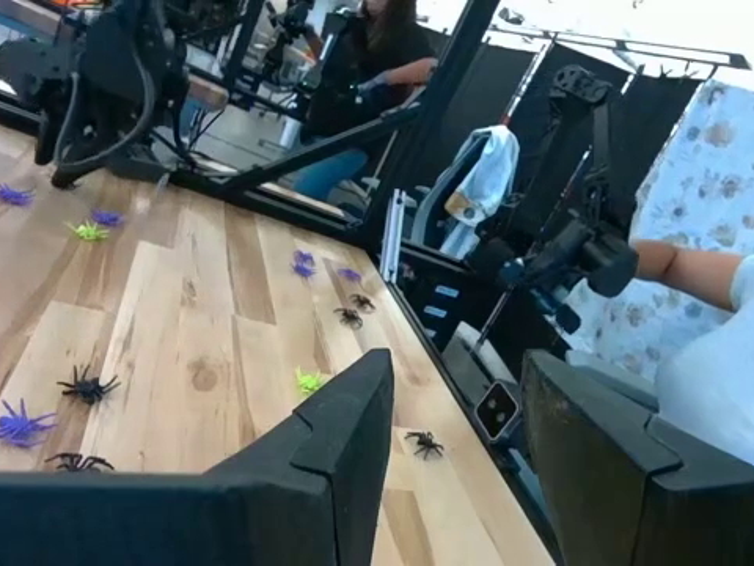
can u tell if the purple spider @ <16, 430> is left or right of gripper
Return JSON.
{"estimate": "left"}
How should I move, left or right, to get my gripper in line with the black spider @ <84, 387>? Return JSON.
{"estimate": "left"}
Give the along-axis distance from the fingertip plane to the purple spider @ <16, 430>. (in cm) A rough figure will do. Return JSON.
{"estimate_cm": 13}
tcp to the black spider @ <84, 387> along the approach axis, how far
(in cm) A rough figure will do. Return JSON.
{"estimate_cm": 18}
